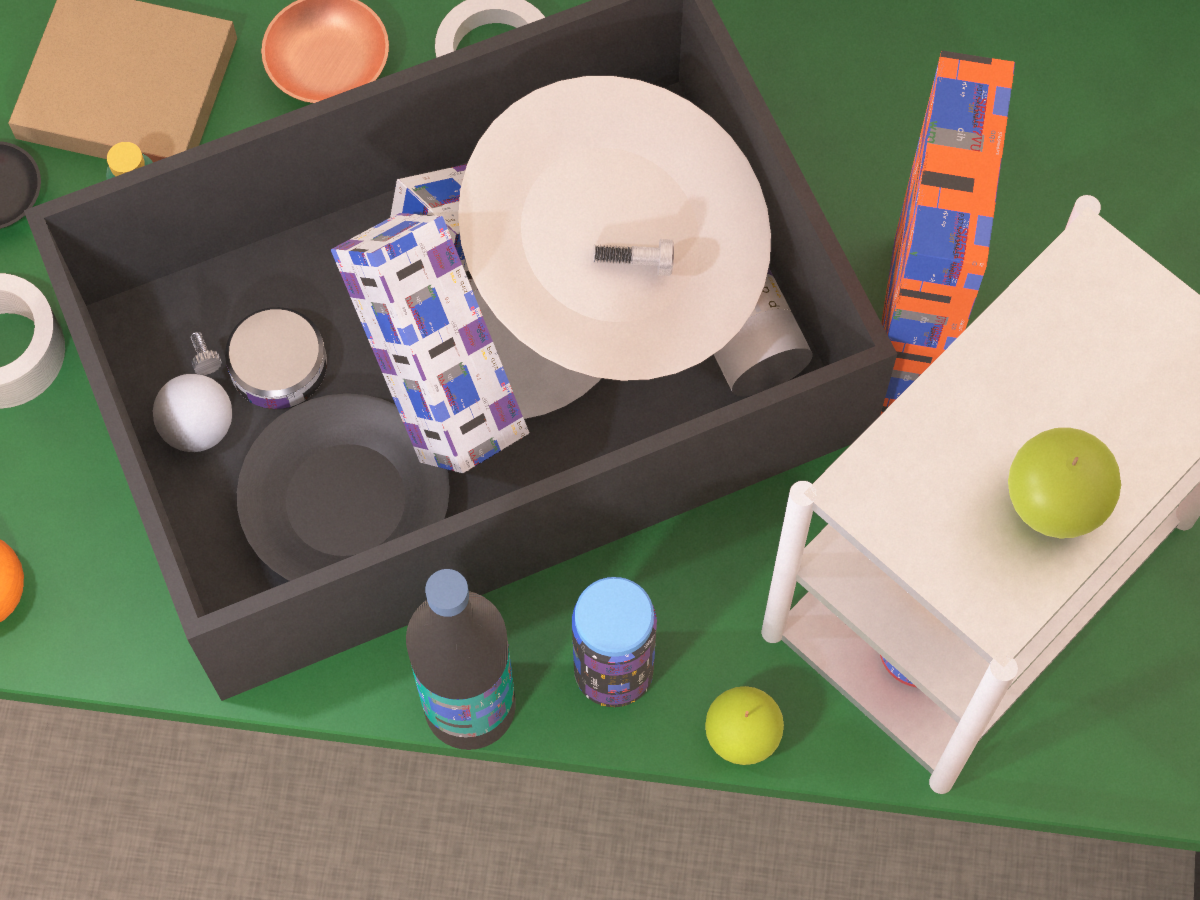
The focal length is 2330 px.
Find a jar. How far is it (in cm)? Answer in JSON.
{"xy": [614, 642], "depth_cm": 178.8}
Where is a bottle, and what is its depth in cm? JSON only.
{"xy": [461, 663], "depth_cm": 172.4}
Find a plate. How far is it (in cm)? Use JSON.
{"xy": [614, 193], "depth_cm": 195.7}
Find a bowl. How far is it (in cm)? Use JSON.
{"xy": [324, 48], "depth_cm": 216.0}
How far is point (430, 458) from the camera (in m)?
1.934
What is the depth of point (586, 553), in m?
1.978
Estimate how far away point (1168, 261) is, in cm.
208.0
